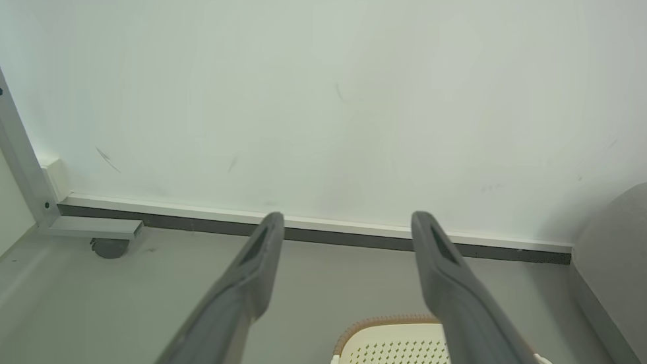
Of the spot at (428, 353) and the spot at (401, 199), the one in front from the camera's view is the spot at (428, 353).
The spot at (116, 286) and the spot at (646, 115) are 1087 mm apart.
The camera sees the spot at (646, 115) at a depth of 587 mm.
